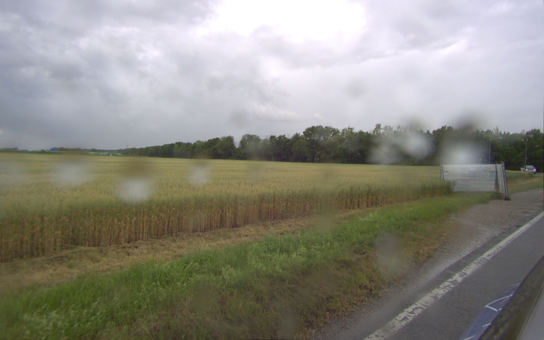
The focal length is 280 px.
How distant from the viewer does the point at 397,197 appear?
44.6ft

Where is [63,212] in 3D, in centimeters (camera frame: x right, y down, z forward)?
(-395, 85, 542)

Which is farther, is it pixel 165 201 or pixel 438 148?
pixel 438 148

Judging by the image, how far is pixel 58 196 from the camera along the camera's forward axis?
6211mm

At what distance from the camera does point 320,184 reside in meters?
11.5

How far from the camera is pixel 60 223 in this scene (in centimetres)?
547

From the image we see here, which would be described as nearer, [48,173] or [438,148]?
[48,173]

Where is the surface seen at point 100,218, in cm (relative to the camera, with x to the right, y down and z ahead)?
(-352, 103, 590)

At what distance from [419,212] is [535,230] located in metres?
2.55

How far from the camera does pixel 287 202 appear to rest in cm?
929

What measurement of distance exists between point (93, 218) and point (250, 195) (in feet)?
12.5

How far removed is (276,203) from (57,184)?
6803 mm

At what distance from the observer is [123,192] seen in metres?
7.02

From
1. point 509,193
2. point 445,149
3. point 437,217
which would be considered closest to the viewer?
point 437,217

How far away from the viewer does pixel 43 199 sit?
5.82 meters

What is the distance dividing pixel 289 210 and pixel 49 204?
6.29 meters

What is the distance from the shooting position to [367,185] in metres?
11.9

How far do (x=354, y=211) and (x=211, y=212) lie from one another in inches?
200

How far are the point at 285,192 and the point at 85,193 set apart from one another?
17.9 ft

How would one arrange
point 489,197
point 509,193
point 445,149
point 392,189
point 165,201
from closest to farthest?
point 165,201, point 392,189, point 489,197, point 509,193, point 445,149

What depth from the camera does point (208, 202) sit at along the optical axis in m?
7.47

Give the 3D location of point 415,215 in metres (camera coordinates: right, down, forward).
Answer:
(4.23, 1.34, 8.06)

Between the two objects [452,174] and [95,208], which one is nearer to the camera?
[95,208]
